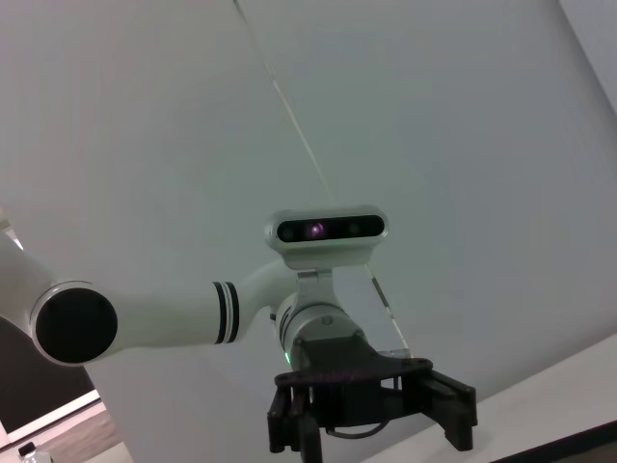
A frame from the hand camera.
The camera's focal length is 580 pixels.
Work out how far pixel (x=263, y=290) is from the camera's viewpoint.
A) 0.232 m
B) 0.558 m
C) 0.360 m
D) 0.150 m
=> B
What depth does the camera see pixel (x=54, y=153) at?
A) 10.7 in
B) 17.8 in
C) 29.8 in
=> C
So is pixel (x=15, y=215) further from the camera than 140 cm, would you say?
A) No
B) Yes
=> A
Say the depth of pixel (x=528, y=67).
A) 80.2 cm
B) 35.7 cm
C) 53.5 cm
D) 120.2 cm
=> A
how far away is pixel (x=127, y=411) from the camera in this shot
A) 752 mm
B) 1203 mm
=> A
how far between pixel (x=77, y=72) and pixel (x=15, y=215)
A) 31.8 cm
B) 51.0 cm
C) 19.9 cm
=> C
